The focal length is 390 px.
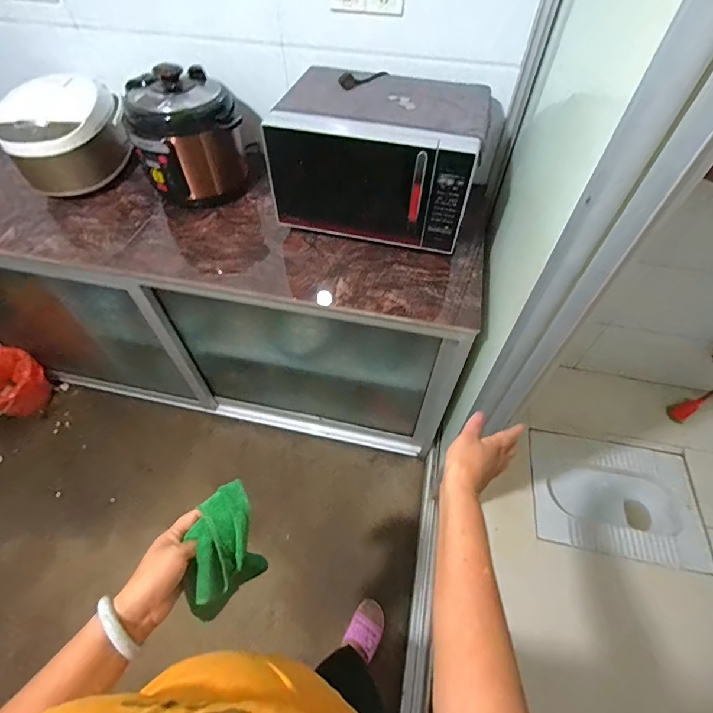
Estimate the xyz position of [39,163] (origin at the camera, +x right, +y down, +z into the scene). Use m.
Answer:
(-0.824, -0.503, 1.005)

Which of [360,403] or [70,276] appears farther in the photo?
[360,403]

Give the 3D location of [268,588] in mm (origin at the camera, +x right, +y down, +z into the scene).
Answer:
(-274, 724, 1204)

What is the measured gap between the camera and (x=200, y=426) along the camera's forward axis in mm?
1560

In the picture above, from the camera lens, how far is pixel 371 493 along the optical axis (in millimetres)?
1388

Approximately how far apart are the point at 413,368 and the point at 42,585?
1499 mm

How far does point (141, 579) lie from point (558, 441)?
4.823ft

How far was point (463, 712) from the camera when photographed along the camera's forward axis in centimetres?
31.6

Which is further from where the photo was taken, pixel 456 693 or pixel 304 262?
pixel 304 262

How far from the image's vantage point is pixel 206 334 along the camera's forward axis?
121.8cm

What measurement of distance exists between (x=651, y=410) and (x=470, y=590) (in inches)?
67.00

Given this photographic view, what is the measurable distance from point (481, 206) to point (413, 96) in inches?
17.20

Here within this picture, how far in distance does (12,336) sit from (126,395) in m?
0.45

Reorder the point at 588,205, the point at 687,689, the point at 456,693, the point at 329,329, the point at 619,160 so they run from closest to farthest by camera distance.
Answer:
the point at 456,693 < the point at 619,160 < the point at 588,205 < the point at 329,329 < the point at 687,689

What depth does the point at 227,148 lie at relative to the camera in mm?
1003

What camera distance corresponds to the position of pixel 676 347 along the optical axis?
146.5 cm

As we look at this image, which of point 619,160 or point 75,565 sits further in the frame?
point 75,565

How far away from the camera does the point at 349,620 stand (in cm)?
113.9

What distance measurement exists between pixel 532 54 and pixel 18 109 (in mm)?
1232

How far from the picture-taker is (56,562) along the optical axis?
1384 millimetres

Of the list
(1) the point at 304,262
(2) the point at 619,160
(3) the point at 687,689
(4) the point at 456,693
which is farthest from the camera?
(3) the point at 687,689

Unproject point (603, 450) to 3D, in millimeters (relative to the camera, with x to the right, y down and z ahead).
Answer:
(940, 357, 1469)

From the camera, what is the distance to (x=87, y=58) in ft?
4.09
